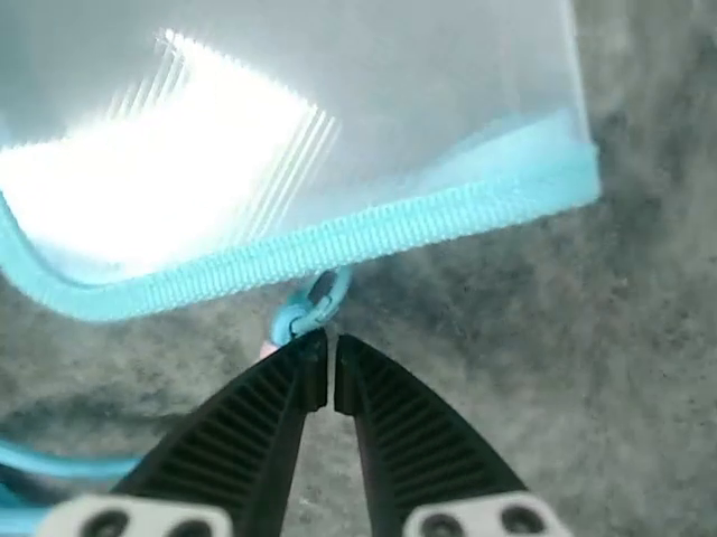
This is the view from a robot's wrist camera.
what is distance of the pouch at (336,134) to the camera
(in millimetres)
Around 123 mm.
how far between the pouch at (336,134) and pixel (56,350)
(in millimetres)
Around 97 mm.
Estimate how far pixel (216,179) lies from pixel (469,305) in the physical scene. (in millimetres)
Around 73 mm.
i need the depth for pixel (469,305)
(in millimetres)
Around 135 mm.
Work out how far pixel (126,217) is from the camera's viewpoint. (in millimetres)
Around 130 mm.
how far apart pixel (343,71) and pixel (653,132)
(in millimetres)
Around 76 mm.
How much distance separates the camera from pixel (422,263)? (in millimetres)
Around 132 mm.
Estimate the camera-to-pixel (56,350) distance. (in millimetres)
Around 140 mm.
